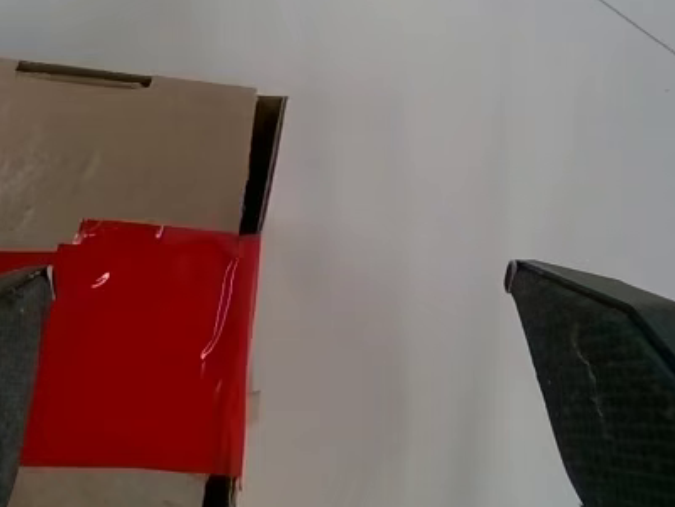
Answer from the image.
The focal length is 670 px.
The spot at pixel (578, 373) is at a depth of 9 centimetres.
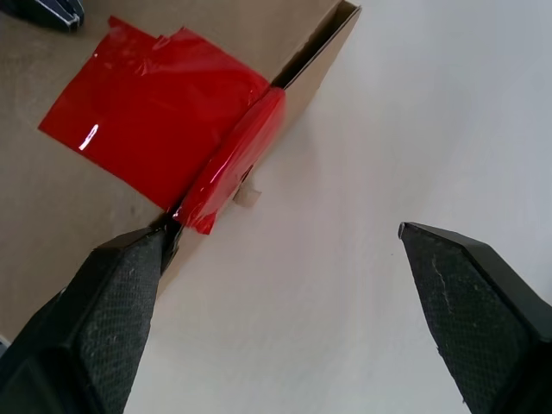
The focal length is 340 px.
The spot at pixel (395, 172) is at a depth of 17 centimetres.
